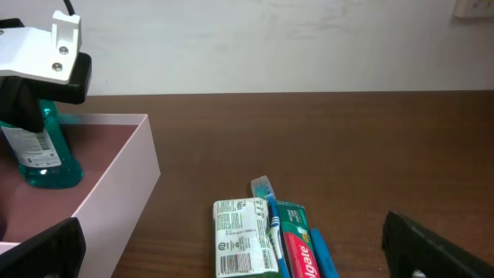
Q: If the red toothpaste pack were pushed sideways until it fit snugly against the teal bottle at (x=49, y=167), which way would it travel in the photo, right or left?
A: Left
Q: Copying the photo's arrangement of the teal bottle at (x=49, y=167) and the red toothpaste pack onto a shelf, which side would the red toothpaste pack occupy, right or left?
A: Right
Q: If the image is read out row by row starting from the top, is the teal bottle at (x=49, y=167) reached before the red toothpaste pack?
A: Yes
